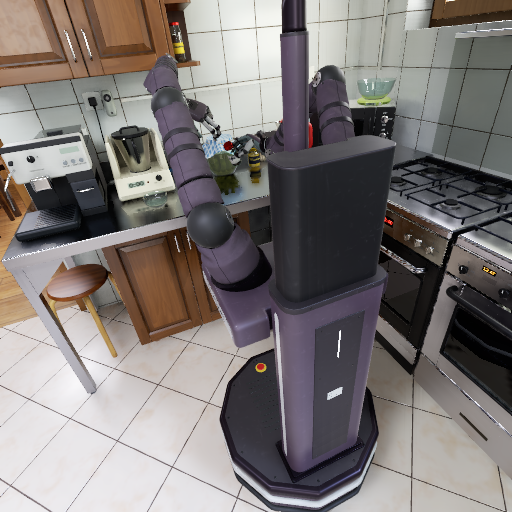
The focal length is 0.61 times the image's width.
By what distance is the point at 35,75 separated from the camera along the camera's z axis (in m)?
1.261

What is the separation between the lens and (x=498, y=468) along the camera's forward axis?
1230 millimetres

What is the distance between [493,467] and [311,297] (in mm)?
1233

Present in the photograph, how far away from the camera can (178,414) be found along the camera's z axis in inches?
59.99

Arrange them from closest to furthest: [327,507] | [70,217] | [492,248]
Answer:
1. [492,248]
2. [327,507]
3. [70,217]

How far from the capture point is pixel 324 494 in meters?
1.006

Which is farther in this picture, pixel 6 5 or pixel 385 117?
pixel 385 117

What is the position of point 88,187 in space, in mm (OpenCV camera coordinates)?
(-728, -298, 1382)

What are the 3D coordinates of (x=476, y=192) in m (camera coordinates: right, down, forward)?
(0.895, -0.258, 1.291)

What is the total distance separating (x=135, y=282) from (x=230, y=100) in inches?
46.58

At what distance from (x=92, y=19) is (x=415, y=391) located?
6.988 feet

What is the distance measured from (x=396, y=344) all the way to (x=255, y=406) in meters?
0.787

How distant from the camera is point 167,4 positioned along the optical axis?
1.339m

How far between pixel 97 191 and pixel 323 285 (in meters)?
1.176

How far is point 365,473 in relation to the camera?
1168mm

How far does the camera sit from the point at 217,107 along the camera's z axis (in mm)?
1876

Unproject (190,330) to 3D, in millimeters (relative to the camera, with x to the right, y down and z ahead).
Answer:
(-407, 463, 1975)

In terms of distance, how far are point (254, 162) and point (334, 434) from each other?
4.504ft

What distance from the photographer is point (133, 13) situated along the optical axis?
1.283 meters

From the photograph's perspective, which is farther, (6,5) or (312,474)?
(6,5)

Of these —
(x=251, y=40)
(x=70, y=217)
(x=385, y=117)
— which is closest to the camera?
(x=70, y=217)

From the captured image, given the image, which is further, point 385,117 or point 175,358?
point 175,358

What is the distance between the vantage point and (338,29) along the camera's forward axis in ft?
6.303
